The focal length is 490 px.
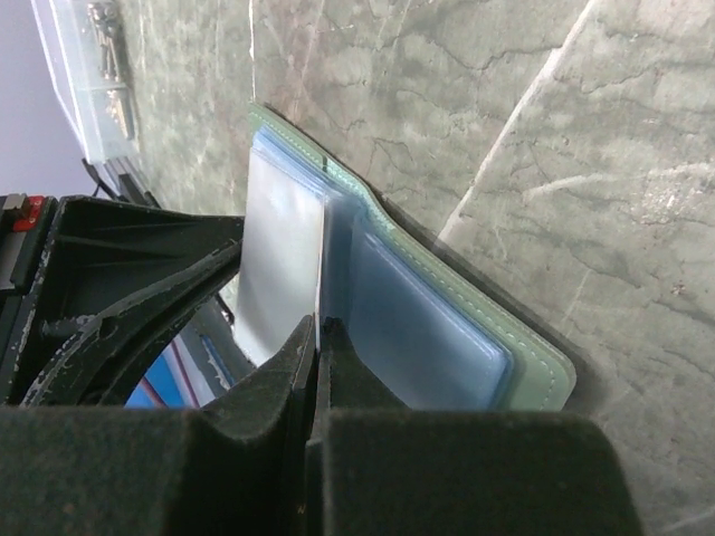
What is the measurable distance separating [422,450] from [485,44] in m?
0.093

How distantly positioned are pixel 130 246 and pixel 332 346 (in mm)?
124

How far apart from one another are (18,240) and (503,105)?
0.174 metres

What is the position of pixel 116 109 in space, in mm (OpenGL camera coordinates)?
(-209, 137, -411)

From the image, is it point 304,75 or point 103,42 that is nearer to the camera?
point 304,75

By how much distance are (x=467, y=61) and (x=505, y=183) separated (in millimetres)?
28

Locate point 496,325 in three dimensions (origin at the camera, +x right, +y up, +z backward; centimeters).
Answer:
(3.2, -1.3, -11.2)

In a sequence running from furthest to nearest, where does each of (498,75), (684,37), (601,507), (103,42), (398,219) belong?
(103,42) → (398,219) → (498,75) → (684,37) → (601,507)

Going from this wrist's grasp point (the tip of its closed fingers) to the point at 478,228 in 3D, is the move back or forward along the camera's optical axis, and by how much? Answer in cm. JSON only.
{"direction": "back", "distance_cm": 3.3}

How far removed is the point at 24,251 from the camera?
0.561 ft

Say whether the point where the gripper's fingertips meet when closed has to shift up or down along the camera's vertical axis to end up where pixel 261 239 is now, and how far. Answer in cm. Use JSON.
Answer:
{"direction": "up", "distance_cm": 2.9}

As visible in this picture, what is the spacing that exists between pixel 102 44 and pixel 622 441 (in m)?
0.439

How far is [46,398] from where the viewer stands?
0.472 ft

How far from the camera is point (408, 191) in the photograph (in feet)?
0.441

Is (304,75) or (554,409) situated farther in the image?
(304,75)

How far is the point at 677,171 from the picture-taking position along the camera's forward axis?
0.255 feet

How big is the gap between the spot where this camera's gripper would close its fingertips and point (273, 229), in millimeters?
48

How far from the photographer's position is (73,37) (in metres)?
0.365

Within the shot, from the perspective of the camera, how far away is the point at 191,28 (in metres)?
0.242

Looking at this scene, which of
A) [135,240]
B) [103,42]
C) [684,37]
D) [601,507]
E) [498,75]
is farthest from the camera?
[103,42]

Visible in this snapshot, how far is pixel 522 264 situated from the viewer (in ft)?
0.356

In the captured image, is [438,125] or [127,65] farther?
[127,65]

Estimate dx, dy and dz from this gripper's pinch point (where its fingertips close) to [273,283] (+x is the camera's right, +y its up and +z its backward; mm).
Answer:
(-22, 12, -35)

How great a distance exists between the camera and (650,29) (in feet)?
0.248

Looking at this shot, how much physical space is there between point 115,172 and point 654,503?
0.527m

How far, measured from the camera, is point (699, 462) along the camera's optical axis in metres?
0.087

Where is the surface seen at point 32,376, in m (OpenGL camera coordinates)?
(-0.104, -0.035, -0.151)
